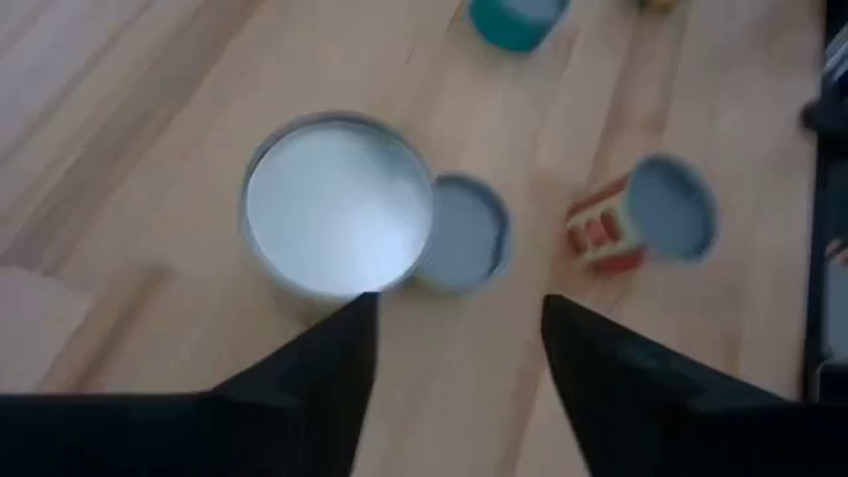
How broad is the can at (x=645, y=217)?
A) 3.9 inches B) 2.0 inches C) 1.0 inches D) 7.9 inches
B) 2.0 inches

Find the depth of the can at (x=645, y=217).
A) 28.4 inches B) 16.2 inches C) 9.2 inches D) 49.8 inches
C) 9.2 inches

